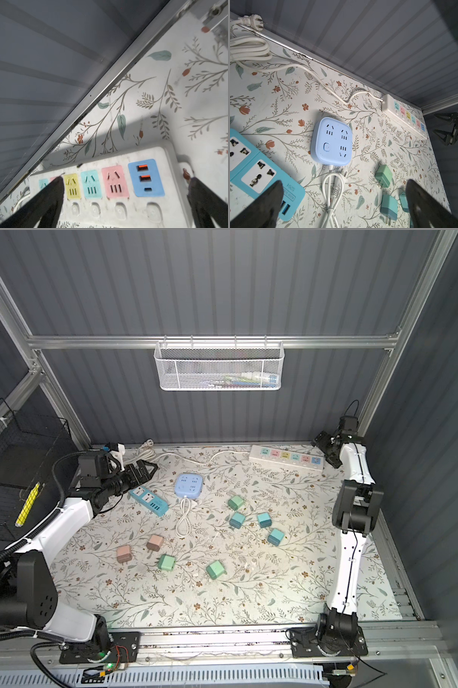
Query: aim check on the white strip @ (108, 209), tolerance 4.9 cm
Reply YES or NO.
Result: NO
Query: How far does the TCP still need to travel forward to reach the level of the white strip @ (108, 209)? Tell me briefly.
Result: 2.9 cm more.
